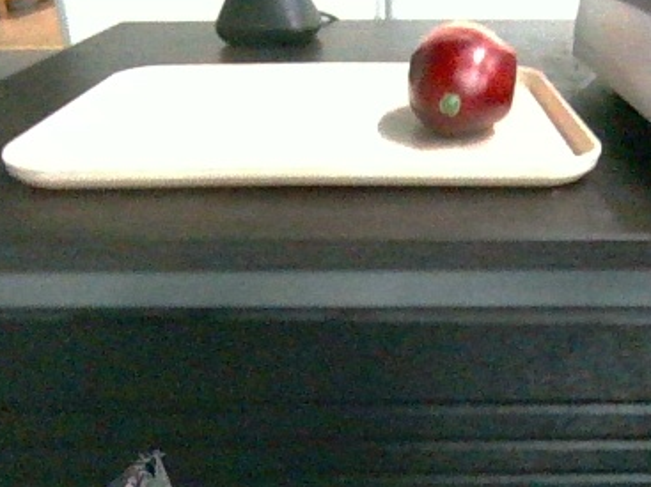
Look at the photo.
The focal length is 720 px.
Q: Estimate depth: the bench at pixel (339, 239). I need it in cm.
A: Around 30.6 cm
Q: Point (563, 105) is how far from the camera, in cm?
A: Around 43.3 cm
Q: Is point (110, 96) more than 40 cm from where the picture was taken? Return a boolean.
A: True
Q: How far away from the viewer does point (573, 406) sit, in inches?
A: Around 12.6 in
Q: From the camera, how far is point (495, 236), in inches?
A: Around 11.8 in
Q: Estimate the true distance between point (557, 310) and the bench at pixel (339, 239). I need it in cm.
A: Around 10.3 cm
